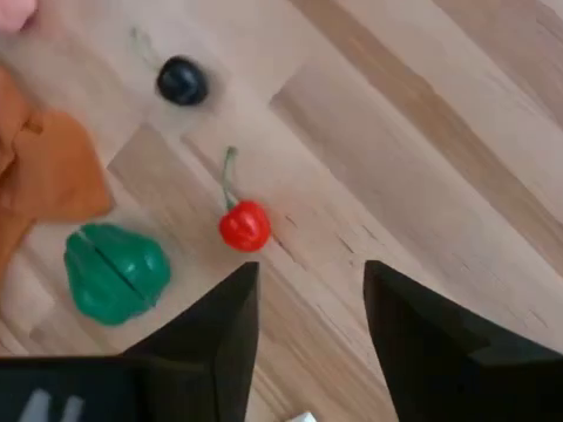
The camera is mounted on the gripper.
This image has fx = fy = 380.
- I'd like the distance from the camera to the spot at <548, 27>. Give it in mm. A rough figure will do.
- 168 millimetres
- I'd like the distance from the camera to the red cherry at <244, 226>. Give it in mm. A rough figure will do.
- 189 millimetres
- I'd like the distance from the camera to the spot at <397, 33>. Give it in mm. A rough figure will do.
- 180 millimetres
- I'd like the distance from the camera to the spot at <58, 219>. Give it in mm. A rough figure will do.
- 226 millimetres
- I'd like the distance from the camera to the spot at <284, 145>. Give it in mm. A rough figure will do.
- 197 millimetres
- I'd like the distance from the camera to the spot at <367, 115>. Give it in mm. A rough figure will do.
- 188 millimetres
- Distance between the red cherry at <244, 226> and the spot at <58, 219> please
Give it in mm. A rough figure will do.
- 121 millimetres
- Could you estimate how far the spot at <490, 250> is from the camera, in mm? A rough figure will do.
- 186 millimetres
